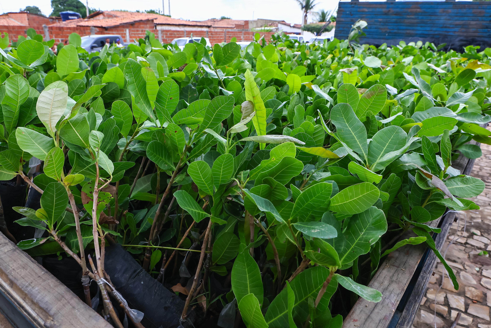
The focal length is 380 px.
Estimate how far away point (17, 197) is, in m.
0.901
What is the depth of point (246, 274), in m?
0.594
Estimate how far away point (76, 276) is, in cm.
74.7
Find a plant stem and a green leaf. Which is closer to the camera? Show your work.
Plant stem: pixel (158, 211), depth ≈ 73.0 cm
Green leaf: pixel (257, 102), depth ≈ 62.8 cm
Depths: 62.8 < 73.0
Answer: green leaf
